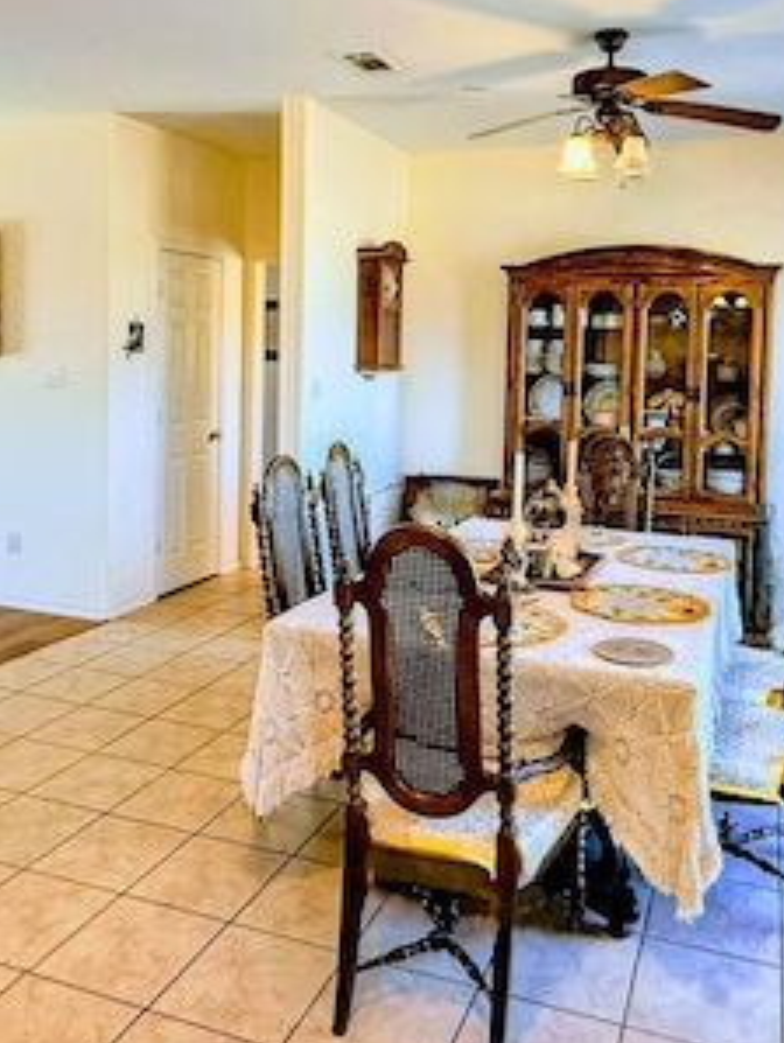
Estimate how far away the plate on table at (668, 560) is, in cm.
322.2
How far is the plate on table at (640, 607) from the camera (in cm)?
265.4
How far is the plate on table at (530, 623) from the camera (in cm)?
244.7
